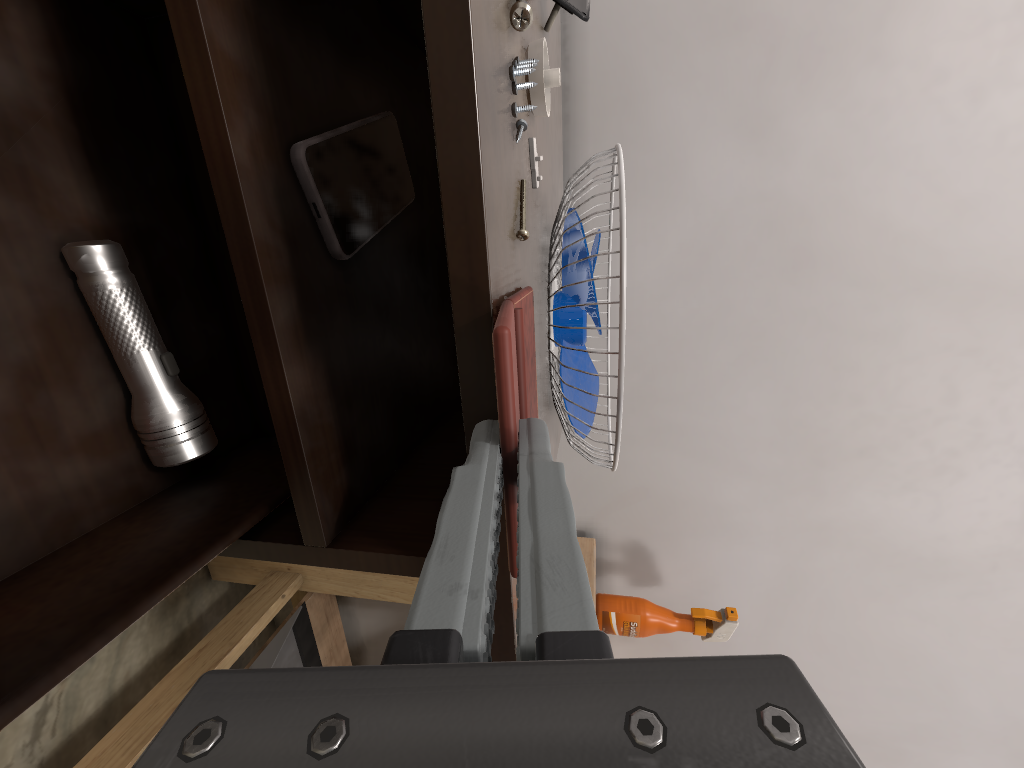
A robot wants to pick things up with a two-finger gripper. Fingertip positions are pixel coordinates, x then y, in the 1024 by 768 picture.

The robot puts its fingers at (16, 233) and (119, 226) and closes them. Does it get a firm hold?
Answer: No

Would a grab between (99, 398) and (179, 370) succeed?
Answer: Yes

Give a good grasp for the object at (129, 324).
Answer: [[77, 366], [169, 350]]

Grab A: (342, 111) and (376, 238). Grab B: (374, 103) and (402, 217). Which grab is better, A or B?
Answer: A

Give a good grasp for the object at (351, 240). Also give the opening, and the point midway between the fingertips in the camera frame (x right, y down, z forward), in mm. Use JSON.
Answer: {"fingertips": [[340, 111], [381, 235]], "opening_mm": 90, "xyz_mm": [-118, -162, 321]}

